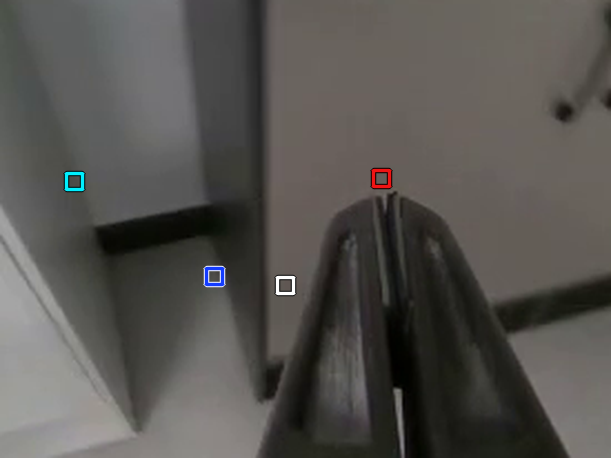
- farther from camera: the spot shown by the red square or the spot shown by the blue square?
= spot shown by the blue square
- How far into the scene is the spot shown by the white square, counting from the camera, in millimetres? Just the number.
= 767
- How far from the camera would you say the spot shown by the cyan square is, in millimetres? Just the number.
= 1012
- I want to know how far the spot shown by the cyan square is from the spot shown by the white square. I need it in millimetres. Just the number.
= 403
